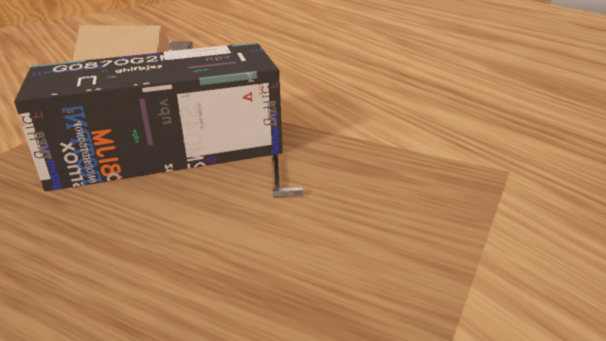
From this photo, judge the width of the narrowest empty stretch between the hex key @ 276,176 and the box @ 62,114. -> 0.8 cm
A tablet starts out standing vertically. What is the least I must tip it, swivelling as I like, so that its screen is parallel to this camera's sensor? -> 31°
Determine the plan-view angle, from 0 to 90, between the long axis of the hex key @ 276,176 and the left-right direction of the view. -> 86°
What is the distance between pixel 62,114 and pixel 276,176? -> 13.2 cm
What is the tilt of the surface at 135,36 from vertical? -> 50°
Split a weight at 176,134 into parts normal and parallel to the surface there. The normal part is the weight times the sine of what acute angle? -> 0°
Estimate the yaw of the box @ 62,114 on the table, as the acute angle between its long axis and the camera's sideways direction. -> 17°
